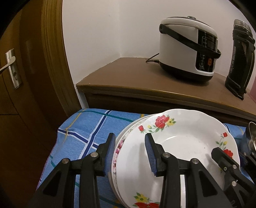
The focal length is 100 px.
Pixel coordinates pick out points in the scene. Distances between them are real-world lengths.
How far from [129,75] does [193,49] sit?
19.9 centimetres

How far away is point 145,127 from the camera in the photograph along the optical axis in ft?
0.41

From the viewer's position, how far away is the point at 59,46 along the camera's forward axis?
0.17 m

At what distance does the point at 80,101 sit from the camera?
11.57 inches

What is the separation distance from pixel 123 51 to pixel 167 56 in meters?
0.37

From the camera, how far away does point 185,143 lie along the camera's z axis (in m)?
0.13

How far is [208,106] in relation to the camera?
187 mm

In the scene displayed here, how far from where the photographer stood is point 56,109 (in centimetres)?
24.0

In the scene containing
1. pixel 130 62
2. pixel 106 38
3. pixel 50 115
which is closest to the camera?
pixel 50 115

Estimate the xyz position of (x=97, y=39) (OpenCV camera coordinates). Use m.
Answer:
(-0.117, -0.248, 0.312)

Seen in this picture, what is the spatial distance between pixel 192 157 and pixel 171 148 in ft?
0.13

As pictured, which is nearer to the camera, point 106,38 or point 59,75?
point 59,75

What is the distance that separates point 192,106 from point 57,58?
1.133 ft

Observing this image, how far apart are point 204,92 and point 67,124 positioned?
363 mm

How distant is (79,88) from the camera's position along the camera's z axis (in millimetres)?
270

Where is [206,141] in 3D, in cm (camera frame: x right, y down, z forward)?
(12.9, 6.0, 11.6)

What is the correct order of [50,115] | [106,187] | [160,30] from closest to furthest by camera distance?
[106,187] < [160,30] < [50,115]

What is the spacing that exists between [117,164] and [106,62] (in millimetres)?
432

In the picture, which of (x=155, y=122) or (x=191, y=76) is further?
(x=191, y=76)

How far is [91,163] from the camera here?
0.06 metres

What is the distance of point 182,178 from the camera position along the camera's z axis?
0.296 ft

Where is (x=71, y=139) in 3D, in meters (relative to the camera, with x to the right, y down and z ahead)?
(-0.110, 0.067, 0.160)

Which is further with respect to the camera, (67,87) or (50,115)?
(50,115)
